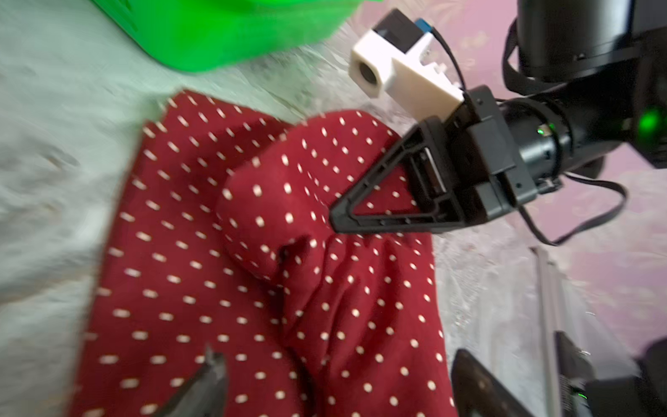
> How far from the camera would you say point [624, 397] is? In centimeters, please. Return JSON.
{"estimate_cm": 29.5}
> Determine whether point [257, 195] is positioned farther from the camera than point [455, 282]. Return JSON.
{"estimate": false}
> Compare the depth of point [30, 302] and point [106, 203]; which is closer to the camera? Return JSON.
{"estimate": "point [30, 302]"}
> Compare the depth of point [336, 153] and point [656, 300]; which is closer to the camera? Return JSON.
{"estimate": "point [336, 153]"}
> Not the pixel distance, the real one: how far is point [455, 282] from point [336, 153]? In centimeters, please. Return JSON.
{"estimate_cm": 21.6}
